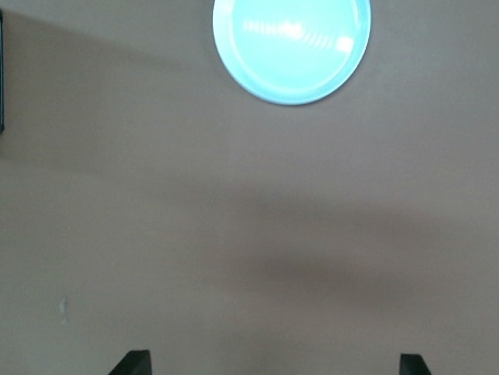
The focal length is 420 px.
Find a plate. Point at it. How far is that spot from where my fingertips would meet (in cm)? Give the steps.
Where the fingertips would meet: at (279, 364), depth ≈ 16.4 cm
Plate: at (290, 12), depth ≈ 50.4 cm
Ahead = object depth - fingertip depth = 50.4 - 16.4 = 34.0 cm
Right of the fingertips ≈ -0.9 cm
Down from the fingertips ≈ -29.6 cm
Total distance = √(ahead² + right² + down²) = √(34.0² + (-0.9)² + (-29.6)²) = 45.1 cm
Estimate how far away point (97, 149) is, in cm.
55.9
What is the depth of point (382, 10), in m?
0.498
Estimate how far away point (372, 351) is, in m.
0.600
